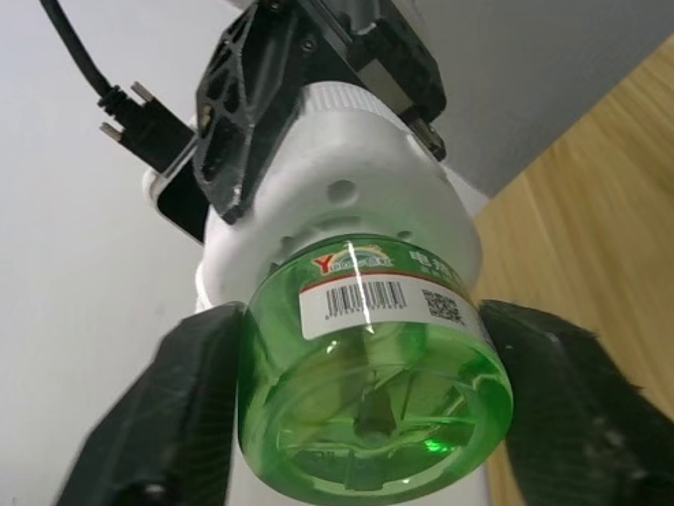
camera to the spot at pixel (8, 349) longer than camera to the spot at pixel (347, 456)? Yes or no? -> Yes
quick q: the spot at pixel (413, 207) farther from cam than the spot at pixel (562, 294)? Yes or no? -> No
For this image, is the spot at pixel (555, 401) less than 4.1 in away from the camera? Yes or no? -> Yes
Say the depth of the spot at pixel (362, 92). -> 5.0 in
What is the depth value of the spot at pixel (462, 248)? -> 4.7 in
